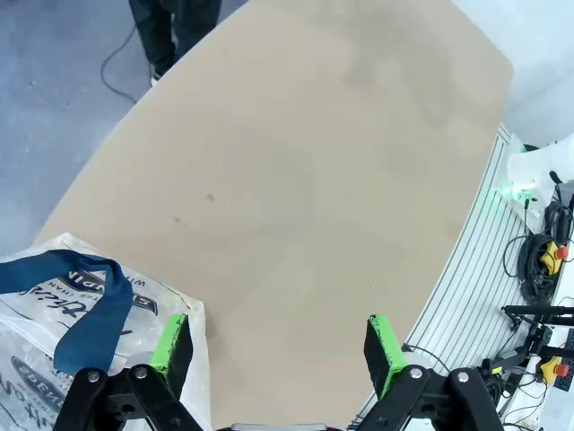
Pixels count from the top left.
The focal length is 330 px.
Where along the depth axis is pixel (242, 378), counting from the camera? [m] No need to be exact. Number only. 0.46
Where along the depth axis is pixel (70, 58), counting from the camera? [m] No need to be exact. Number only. 1.24
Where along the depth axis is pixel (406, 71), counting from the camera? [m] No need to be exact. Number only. 0.58
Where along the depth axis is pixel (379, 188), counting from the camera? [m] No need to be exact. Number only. 0.54
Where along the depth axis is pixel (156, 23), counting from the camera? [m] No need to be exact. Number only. 0.96
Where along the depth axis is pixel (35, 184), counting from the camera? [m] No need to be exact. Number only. 1.16
